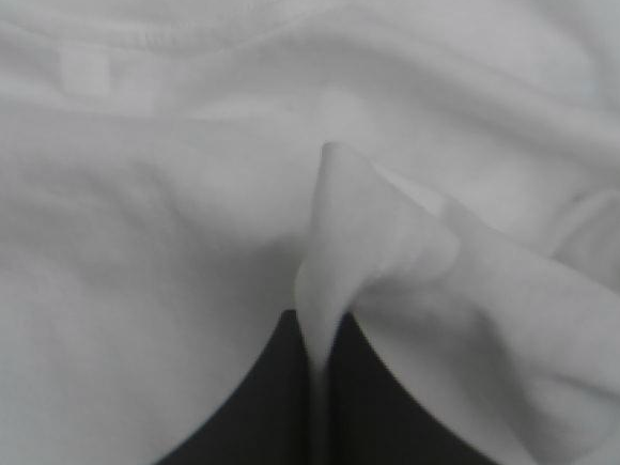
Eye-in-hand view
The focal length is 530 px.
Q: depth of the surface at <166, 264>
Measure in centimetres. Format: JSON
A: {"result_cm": 17.0}
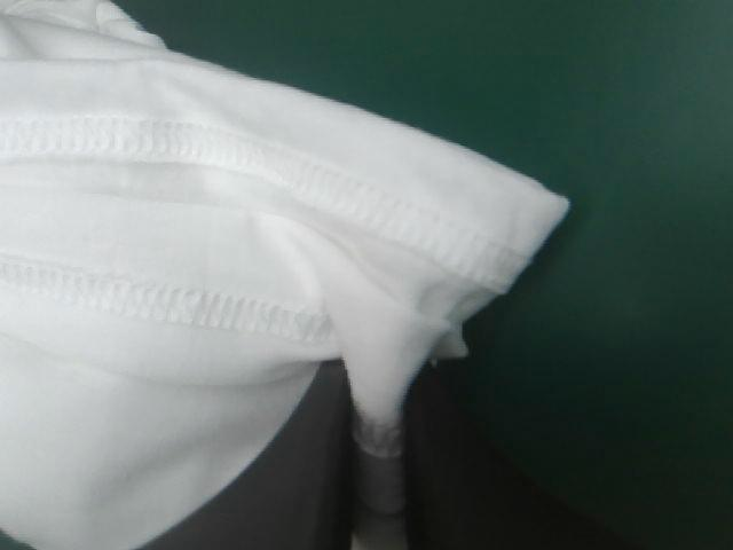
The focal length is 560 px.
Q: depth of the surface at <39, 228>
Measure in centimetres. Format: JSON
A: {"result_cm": 12.2}
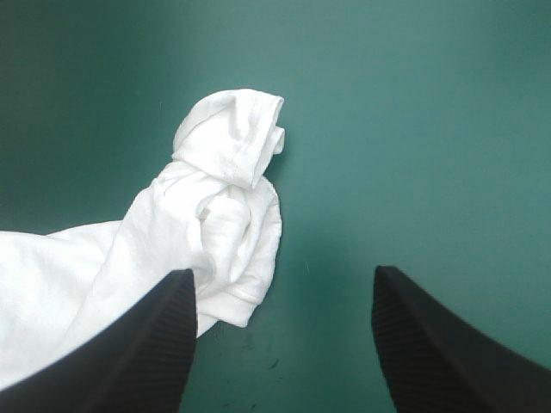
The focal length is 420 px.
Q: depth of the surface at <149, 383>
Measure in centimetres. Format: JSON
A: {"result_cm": 8.5}
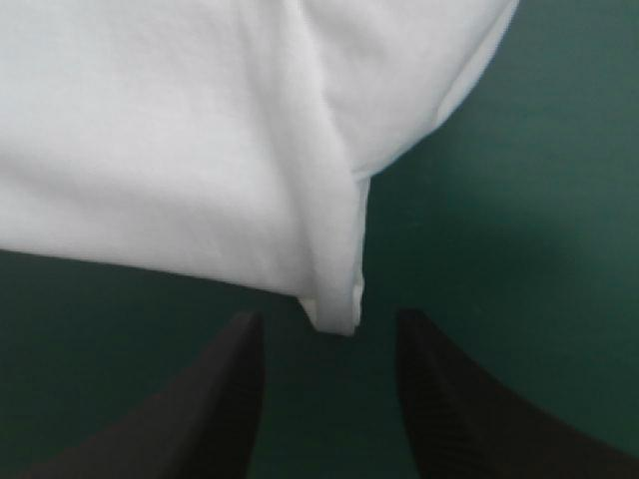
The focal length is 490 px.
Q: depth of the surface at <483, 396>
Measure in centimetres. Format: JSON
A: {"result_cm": 8.0}
